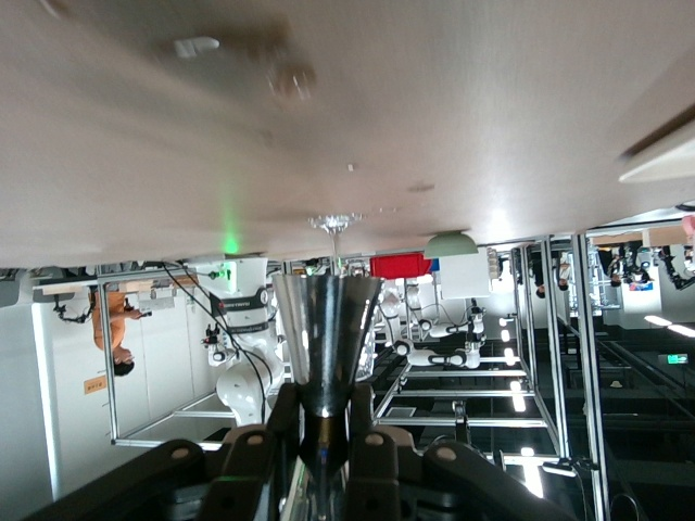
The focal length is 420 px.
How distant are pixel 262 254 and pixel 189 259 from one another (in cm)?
19.4

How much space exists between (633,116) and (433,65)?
0.138m

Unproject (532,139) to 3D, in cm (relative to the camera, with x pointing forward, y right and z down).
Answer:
(23.4, 10.1, -7.0)

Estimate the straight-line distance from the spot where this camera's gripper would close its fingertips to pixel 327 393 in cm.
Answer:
2.9

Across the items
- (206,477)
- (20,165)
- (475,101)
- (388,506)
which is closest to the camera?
(388,506)

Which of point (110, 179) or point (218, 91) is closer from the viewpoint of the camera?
point (218, 91)

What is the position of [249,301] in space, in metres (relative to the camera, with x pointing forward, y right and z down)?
(1.135, -0.274, 0.097)

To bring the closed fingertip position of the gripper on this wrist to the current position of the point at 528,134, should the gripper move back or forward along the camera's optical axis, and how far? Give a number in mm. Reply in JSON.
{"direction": "forward", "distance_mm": 59}

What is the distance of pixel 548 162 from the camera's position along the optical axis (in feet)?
0.991

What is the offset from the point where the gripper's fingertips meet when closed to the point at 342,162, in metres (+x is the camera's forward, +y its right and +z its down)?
(0.083, 0.005, -0.123)

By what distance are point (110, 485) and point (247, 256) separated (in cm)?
106.3

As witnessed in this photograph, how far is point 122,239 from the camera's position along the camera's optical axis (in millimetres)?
515

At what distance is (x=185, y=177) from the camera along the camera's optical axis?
0.814 feet

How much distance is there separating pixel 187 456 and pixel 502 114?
180 millimetres

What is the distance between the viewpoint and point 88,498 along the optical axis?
0.093 m

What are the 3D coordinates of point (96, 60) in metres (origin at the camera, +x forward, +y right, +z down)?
(0.113, -0.069, -0.055)

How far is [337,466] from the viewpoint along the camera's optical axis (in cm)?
14.3

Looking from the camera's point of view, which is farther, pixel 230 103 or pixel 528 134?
pixel 528 134

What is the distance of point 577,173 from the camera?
35.3 centimetres

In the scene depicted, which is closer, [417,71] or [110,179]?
[417,71]

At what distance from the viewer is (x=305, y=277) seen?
0.136 m

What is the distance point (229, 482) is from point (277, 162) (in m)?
0.177

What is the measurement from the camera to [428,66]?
0.442 ft

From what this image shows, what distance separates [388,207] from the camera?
464mm

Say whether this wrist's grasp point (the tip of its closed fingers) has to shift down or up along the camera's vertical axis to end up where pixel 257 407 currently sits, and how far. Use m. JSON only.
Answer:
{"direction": "down", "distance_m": 0.303}

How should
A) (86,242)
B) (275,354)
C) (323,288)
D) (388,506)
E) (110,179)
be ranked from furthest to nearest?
(275,354) → (86,242) → (110,179) → (323,288) → (388,506)
